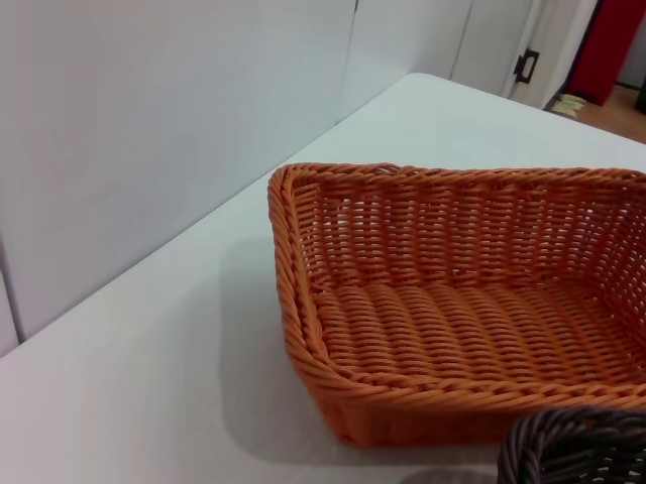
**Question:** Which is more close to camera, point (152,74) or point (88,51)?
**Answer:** Should be point (88,51).

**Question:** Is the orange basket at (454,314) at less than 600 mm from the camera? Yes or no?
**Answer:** yes

